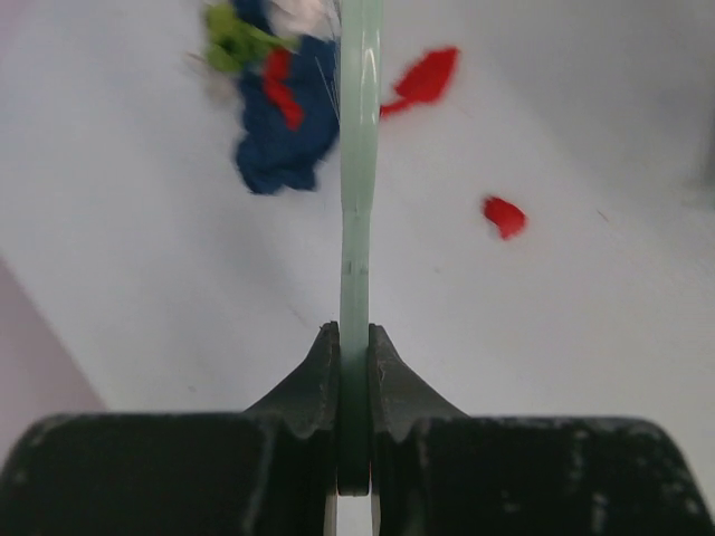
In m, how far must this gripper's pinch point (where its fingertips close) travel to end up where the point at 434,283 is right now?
0.19

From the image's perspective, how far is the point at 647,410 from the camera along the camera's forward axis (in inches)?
11.70

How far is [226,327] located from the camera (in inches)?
15.23

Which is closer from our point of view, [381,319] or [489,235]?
[489,235]

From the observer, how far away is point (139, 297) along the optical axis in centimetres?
41.0

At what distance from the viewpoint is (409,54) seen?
12.04 inches

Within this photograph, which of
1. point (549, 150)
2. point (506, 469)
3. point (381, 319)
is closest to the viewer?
point (506, 469)

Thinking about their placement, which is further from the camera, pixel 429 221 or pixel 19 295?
pixel 19 295

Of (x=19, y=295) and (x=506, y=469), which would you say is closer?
(x=506, y=469)

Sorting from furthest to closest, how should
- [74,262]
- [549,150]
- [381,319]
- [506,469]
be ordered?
1. [74,262]
2. [381,319]
3. [549,150]
4. [506,469]

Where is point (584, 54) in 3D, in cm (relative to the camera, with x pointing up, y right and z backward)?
(13.9, 14.3, -27.5)

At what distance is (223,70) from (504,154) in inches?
8.51

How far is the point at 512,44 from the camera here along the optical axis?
286 millimetres

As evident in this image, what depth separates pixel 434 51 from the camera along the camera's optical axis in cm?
30.1

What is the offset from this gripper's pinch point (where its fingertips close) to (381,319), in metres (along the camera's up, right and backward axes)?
(-0.020, 0.017, -0.194)

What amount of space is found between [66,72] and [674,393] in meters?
0.56

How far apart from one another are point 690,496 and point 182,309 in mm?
413

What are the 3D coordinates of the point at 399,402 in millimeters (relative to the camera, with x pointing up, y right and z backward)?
(-24, 7, -81)

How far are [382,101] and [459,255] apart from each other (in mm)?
126

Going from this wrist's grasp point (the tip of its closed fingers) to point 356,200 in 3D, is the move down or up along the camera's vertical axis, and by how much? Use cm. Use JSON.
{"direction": "up", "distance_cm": 3.6}

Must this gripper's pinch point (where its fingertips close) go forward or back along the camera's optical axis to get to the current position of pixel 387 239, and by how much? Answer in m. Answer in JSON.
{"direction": "forward", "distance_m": 0.182}

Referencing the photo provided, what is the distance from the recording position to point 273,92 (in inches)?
12.40

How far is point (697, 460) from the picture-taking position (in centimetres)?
29.3

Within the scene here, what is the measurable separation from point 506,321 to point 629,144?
14.1cm

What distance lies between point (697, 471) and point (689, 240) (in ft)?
0.52

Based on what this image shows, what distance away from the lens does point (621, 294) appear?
291 mm

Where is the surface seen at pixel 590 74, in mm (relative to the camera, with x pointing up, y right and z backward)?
(127, 147, -276)
